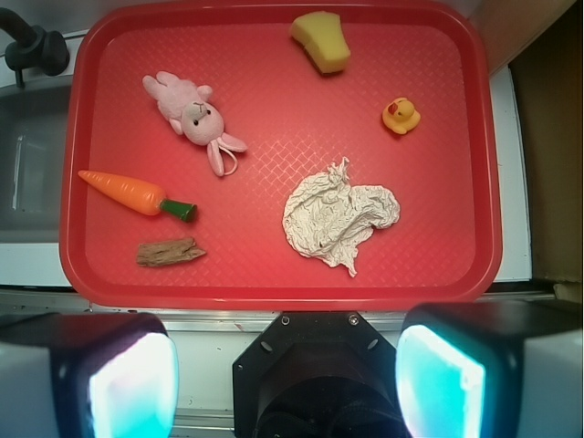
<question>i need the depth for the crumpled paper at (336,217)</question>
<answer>0.272m</answer>
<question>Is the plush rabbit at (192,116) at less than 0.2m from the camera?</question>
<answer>no</answer>
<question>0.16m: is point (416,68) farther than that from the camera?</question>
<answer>yes</answer>
